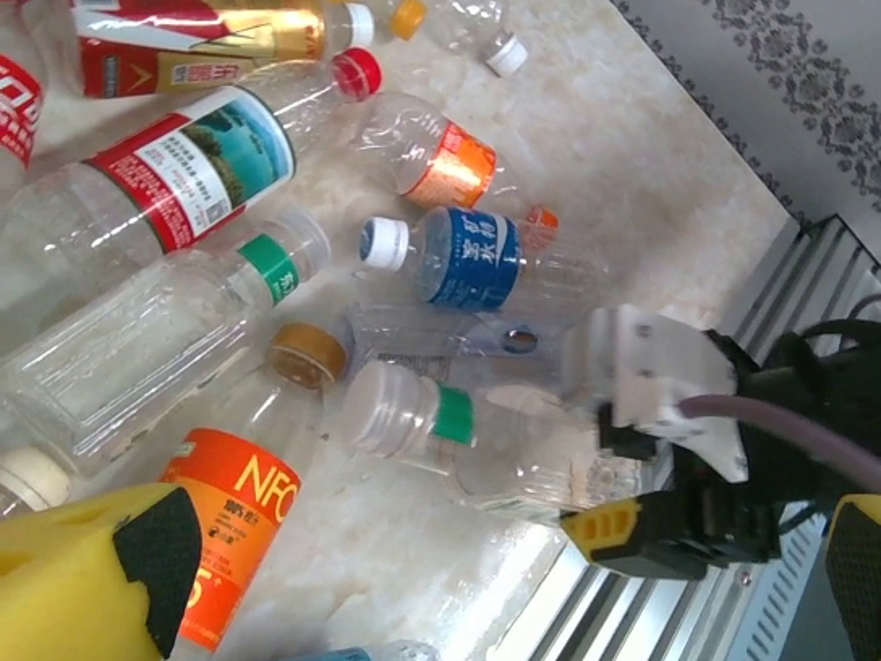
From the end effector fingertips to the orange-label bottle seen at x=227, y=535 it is 8.4 inches.
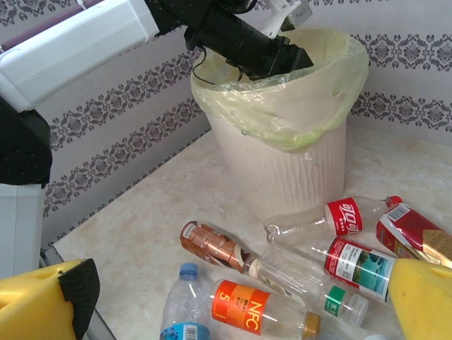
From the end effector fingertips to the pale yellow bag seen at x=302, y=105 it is 13.3 inches.
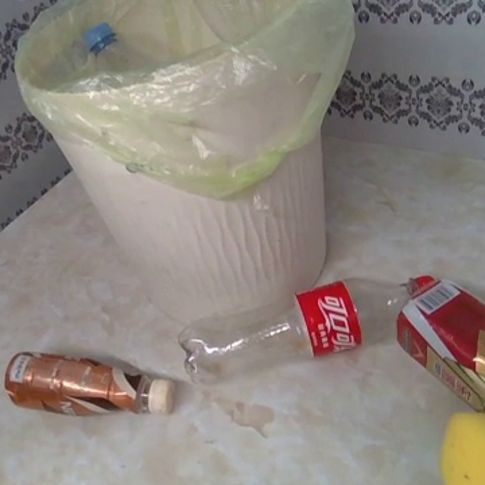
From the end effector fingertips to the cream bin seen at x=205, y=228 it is 14.0 inches.
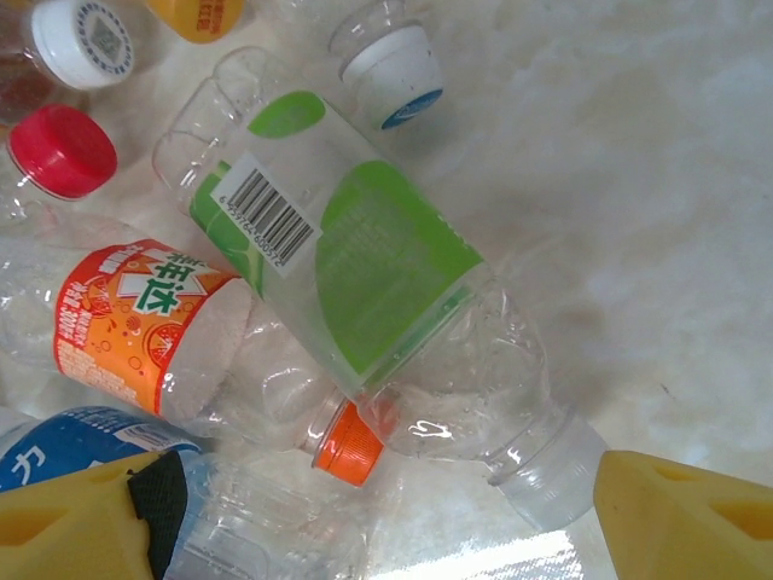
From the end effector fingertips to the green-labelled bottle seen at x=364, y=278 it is 1.9 inches.
